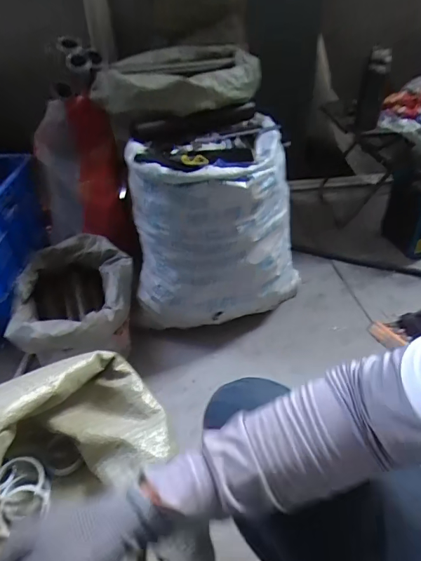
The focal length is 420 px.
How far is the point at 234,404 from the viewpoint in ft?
1.55

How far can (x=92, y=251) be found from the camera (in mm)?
1247

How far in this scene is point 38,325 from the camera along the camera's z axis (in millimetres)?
991

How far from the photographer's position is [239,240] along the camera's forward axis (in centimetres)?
99.0

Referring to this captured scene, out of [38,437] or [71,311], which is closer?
[38,437]

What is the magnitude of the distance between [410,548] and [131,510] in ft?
0.90

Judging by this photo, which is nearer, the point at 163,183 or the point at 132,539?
the point at 132,539

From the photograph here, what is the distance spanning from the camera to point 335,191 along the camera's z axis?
177.4cm

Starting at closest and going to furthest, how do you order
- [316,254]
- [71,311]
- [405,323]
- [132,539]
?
[132,539]
[405,323]
[71,311]
[316,254]

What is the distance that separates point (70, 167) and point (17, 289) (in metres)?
0.39

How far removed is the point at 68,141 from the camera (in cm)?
119.2

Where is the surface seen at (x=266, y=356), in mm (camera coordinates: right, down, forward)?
(155, 208, 1139)

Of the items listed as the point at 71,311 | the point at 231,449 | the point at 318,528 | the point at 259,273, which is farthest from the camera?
the point at 71,311

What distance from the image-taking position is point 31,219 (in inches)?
53.55

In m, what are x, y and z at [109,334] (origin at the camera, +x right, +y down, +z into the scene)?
(-0.253, 0.134, 1.039)

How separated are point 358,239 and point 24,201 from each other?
3.672ft

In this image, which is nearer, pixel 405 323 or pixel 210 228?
pixel 405 323

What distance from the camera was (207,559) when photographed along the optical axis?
519 millimetres

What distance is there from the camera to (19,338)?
100.4 centimetres

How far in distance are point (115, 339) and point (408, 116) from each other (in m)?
1.10

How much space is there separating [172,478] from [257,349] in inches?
31.82

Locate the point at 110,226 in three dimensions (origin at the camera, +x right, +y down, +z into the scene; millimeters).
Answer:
(-334, -182, 1390)

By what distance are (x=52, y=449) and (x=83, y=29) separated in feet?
5.69
